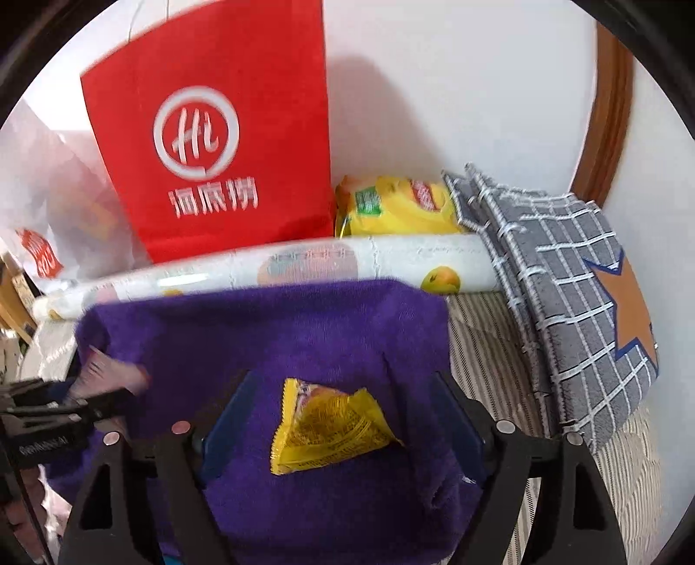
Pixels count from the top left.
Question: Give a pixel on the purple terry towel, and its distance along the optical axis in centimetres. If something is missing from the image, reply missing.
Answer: (x=269, y=330), 21.5 cm

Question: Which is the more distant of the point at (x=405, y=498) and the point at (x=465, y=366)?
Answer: The point at (x=465, y=366)

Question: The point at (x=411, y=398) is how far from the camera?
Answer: 15.9 cm

